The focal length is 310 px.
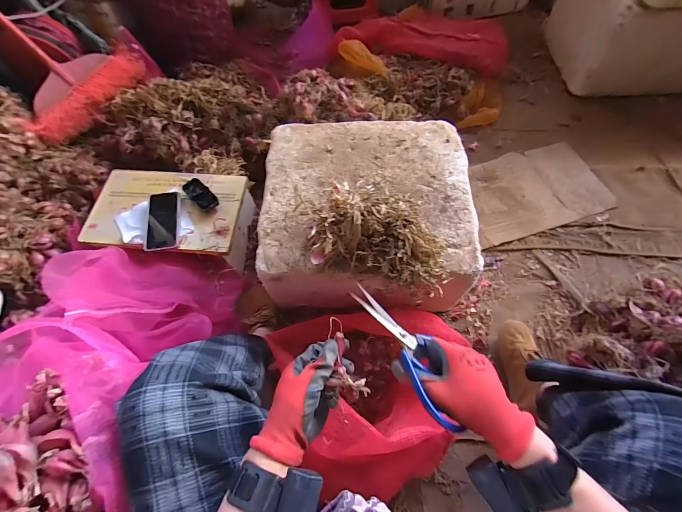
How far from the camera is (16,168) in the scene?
869mm

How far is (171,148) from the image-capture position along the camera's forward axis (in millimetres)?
948

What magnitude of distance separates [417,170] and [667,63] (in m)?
1.14

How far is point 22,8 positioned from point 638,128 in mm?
2126

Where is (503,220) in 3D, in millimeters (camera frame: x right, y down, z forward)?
(497, -110, 966)

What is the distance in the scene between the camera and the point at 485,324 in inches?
32.91

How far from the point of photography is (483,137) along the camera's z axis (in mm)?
1159

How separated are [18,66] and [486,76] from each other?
155.4 centimetres

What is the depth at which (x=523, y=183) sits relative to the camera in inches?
41.07

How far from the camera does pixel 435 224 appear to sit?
0.63 metres

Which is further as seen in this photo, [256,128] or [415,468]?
[256,128]

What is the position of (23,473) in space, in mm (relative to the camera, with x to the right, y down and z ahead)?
(-345, 237, 343)

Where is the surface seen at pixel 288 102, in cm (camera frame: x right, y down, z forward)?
(-15.7, -45.8, 94.2)

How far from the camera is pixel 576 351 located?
75.0 cm

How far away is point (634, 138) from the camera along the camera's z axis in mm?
1123

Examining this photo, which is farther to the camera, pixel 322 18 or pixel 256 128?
pixel 322 18

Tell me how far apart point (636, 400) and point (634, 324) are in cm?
47.5

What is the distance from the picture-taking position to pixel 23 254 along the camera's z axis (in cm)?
78.5

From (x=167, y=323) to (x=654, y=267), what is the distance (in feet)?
4.39

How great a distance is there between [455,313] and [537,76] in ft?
3.83

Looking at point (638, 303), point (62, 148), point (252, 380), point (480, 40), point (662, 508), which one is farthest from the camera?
point (480, 40)

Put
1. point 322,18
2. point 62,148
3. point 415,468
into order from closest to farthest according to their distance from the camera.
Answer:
1. point 415,468
2. point 62,148
3. point 322,18

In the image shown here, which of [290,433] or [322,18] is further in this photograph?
[322,18]
